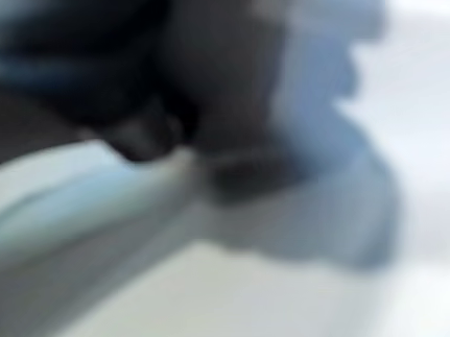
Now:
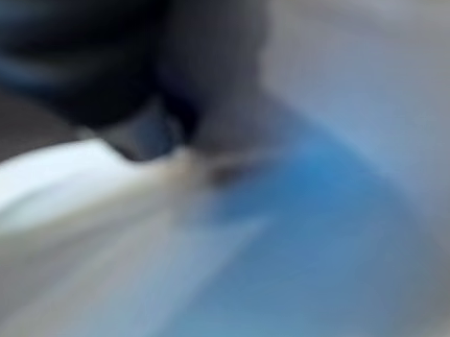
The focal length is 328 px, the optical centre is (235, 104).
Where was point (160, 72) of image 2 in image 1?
on the gripper
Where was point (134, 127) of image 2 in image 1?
on the gripper
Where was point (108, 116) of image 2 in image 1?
on the gripper
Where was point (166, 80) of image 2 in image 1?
on the gripper
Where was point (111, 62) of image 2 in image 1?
on the gripper
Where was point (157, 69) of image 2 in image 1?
on the gripper
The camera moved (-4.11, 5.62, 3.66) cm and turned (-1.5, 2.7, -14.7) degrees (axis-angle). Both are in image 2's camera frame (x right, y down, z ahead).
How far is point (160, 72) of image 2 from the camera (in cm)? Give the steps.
Same point in image 1: it moves with the camera, so can't triangulate
Estimated depth: about 9.3 cm
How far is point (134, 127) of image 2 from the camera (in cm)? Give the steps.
Same point in image 1: it moves with the camera, so can't triangulate
Estimated depth: about 8.8 cm
